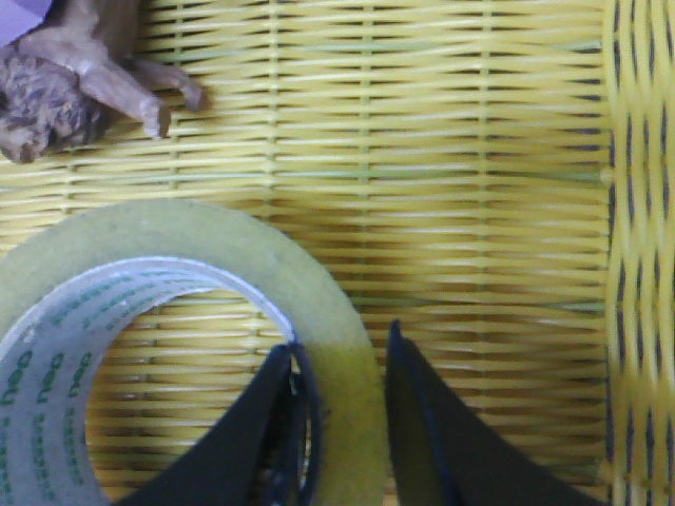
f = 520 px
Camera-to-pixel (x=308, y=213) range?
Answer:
About 17 cm
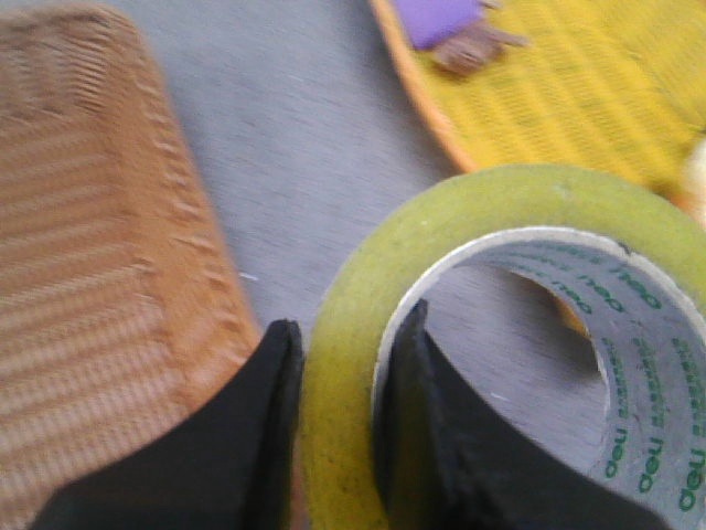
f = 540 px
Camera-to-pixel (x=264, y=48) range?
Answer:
About 46 cm
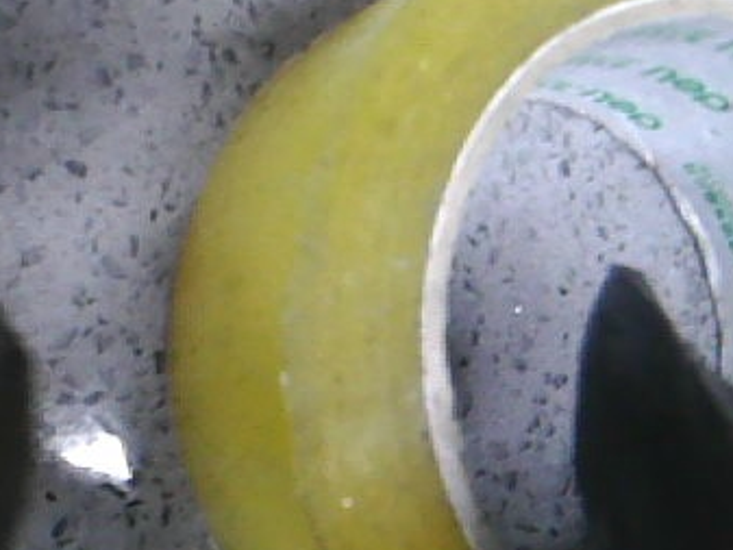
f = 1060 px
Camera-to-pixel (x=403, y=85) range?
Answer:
About 11 cm
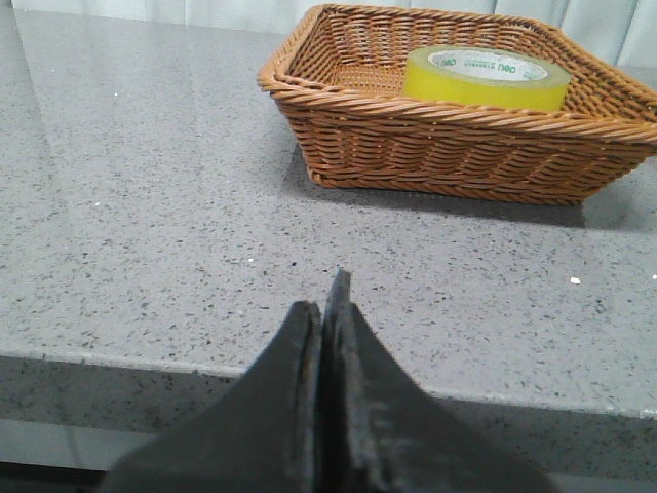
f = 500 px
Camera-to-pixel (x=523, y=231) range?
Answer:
About 29 cm
